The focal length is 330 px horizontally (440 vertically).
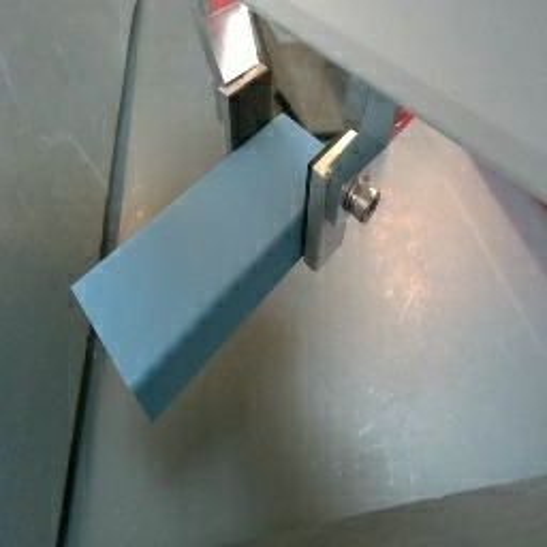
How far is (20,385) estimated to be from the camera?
0.458 feet

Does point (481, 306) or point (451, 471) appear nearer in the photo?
point (451, 471)

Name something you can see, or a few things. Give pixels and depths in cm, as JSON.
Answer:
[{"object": "arch", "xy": [204, 268], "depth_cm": 12.2}]

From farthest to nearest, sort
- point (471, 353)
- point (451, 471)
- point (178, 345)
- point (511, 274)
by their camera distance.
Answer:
1. point (511, 274)
2. point (471, 353)
3. point (451, 471)
4. point (178, 345)

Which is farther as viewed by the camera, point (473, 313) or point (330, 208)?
point (473, 313)

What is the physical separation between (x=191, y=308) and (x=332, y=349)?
95 mm

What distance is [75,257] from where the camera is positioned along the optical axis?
0.602ft

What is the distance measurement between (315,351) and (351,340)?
0.02 metres

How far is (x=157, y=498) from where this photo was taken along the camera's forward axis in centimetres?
14.6

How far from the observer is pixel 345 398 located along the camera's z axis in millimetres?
171

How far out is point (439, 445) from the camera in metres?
0.16

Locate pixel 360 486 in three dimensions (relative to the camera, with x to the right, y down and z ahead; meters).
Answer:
(0.042, 0.073, 0.151)

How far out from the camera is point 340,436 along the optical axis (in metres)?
0.16

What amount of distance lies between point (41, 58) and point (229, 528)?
0.822ft

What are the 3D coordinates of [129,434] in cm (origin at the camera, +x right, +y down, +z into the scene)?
(-6.6, 5.8, 15.8)

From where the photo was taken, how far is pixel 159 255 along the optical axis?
0.408 feet

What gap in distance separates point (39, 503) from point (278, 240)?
12.2 centimetres

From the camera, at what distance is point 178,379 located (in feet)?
0.39
